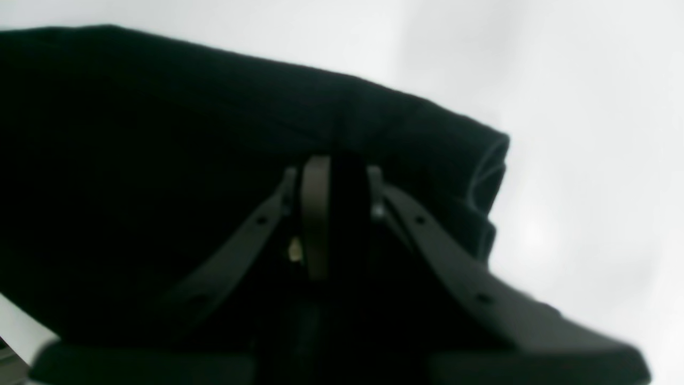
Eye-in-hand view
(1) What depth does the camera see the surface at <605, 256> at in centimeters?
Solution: 11.8 cm
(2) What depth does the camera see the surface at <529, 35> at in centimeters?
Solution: 11.5 cm
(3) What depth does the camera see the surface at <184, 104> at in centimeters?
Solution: 12.8 cm
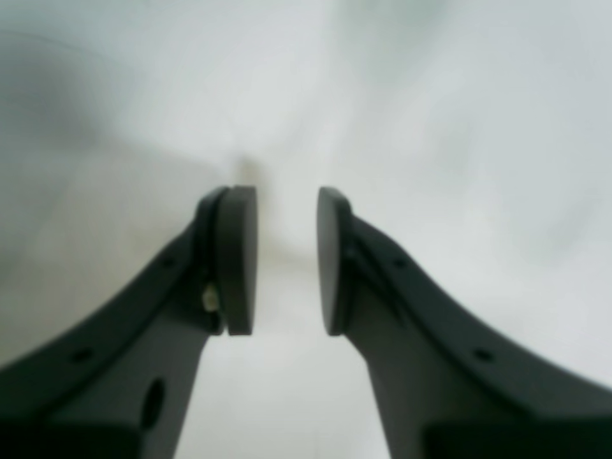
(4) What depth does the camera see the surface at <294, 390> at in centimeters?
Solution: 18.7 cm
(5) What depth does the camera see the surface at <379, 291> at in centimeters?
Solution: 7.7 cm
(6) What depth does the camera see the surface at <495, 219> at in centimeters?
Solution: 18.2 cm
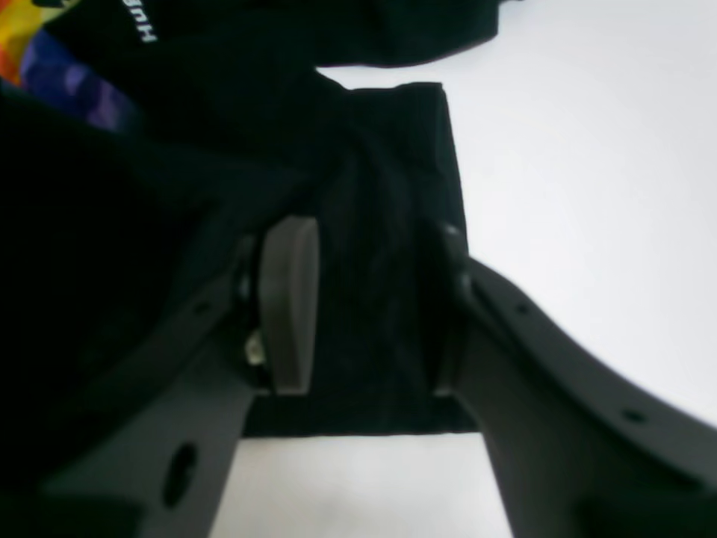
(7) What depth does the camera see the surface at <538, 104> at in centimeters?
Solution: 24.4 cm
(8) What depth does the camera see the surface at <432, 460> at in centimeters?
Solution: 18.1 cm
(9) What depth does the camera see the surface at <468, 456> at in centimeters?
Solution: 18.1 cm
